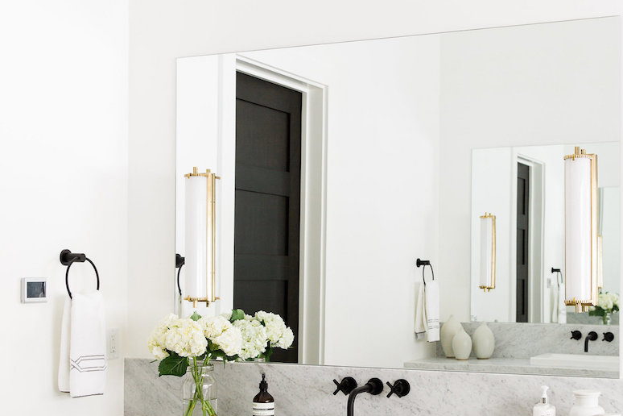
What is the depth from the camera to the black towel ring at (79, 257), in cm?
310.7
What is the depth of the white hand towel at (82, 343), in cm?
303.5
